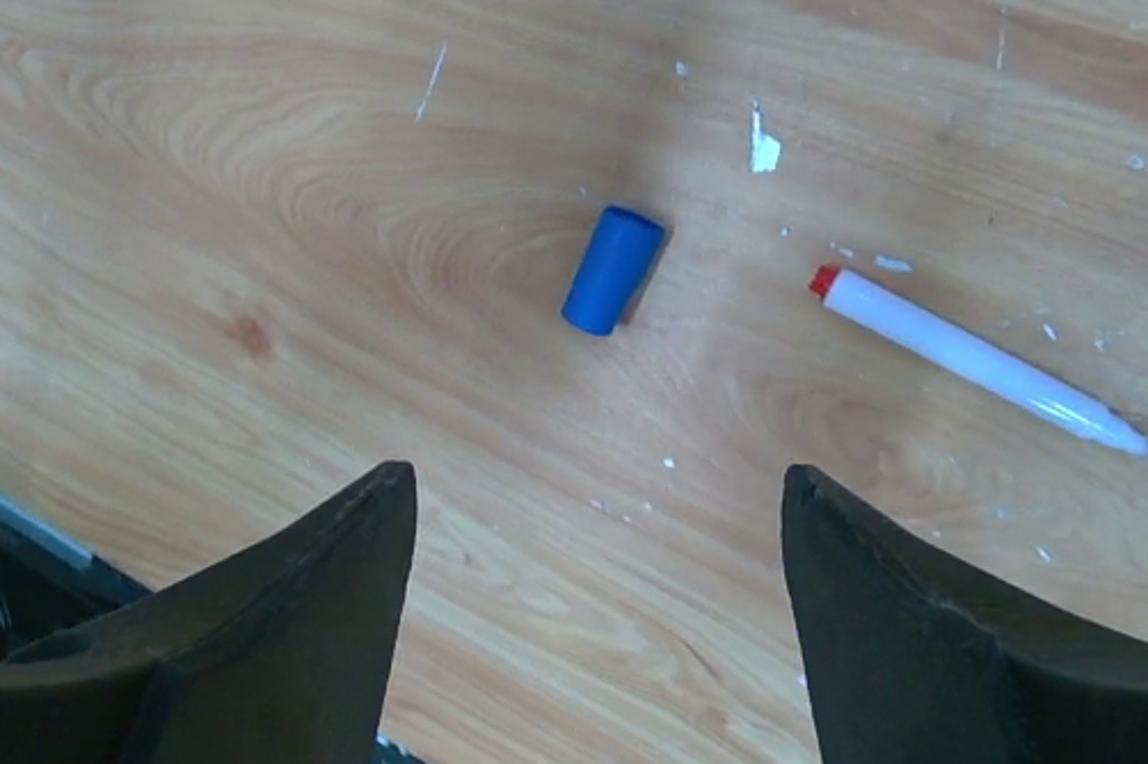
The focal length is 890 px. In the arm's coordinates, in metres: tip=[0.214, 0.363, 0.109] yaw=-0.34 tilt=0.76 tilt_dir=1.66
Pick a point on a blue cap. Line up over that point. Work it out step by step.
Blue cap: at (623, 248)
Going straight down, the gripper lands at: (707, 380)
Offset right in the picture ≈ -0.019 m
Offset up in the picture ≈ 0.035 m
Picture right, in the arm's axes = (cos(yaw), sin(yaw)) = (cos(-0.34), sin(-0.34)) = (0.943, -0.333)
Picture up, in the arm's axes = (-sin(yaw), cos(yaw)) = (0.333, 0.943)
Move = offset right × picture right + offset up × picture up = -0.019 × (0.943, -0.333) + 0.035 × (0.333, 0.943) = (-0.006, 0.039) m
New position = tip + move = (0.214, 0.363) + (-0.006, 0.039) = (0.208, 0.402) m
Length of the move = √((-0.006)² + 0.039²) = 0.039 m
Lined up to begin with (within 0.02 m)? 0.039 ≥ 0.02, so no
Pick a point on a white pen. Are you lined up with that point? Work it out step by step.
White pen: at (847, 293)
Going straight down, the gripper lands at: (707, 380)
Offset right in the picture ≈ 0.036 m
Offset up in the picture ≈ 0.025 m
Picture right, in the arm's axes = (cos(yaw), sin(yaw)) = (cos(-0.34), sin(-0.34)) = (0.943, -0.333)
Picture up, in the arm's axes = (-sin(yaw), cos(yaw)) = (0.333, 0.943)
Move = offset right × picture right + offset up × picture up = 0.036 × (0.943, -0.333) + 0.025 × (0.333, 0.943) = (0.042, 0.012) m
New position = tip + move = (0.214, 0.363) + (0.042, 0.012) = (0.256, 0.375) m
Length of the move = √(0.042² + 0.012²) = 0.044 m
Lined up (within 0.02 m)? 0.044 ≥ 0.02, so no
